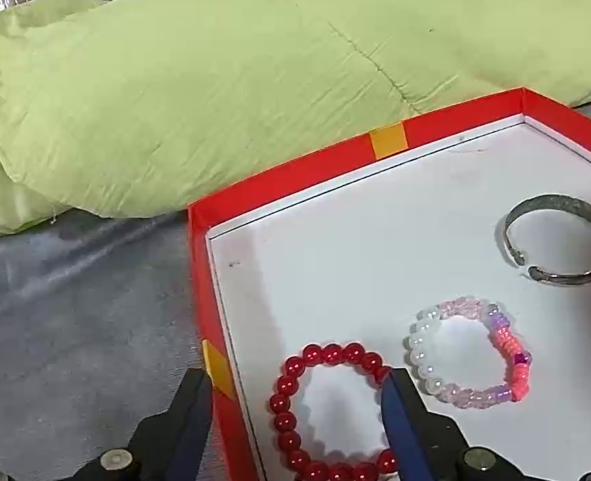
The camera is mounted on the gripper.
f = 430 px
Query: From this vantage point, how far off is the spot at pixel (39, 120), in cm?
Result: 24.3 cm, roughly.
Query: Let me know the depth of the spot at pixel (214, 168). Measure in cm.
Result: 28.4 cm.
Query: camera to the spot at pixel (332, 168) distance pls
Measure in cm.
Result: Looks like 27.6 cm.
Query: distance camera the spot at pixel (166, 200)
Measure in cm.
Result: It's roughly 29.2 cm from the lens.
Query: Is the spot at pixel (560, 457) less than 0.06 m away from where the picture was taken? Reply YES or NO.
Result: NO.
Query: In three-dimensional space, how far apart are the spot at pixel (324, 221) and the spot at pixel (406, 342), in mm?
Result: Roughly 102 mm.
